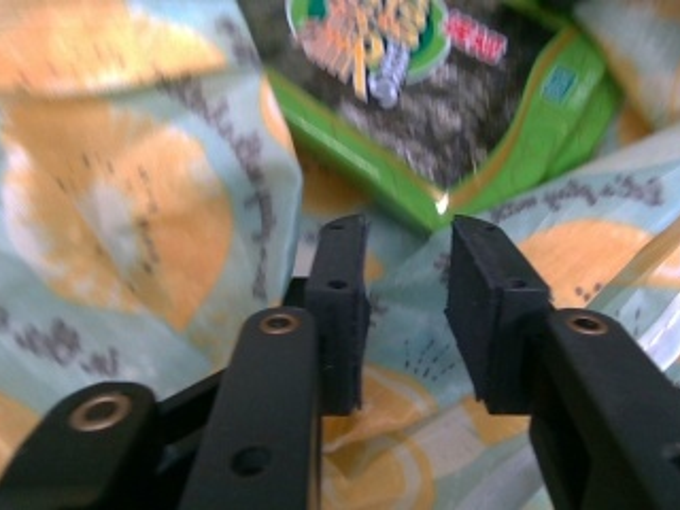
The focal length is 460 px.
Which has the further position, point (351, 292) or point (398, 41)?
point (398, 41)

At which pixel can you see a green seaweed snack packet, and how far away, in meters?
(428, 117), 0.128 meters

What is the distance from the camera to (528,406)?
0.079 metres

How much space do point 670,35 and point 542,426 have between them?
12.6cm

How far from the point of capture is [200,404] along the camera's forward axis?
0.070 metres

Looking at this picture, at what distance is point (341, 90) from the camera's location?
0.426 ft

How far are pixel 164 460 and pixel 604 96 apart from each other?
143 millimetres

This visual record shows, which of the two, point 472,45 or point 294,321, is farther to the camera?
point 472,45

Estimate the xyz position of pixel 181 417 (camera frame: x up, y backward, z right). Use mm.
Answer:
(-23, -68, -22)

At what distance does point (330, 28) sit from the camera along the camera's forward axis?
13.8cm

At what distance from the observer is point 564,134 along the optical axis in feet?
0.411

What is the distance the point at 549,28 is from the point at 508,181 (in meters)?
0.058

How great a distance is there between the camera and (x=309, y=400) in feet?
0.190

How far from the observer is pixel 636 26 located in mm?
131

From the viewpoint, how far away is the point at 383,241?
0.423 feet

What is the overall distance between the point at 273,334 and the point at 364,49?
0.324ft

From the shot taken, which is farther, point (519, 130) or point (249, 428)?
point (519, 130)

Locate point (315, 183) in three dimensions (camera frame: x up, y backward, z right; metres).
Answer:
(0.020, -0.133, -0.007)
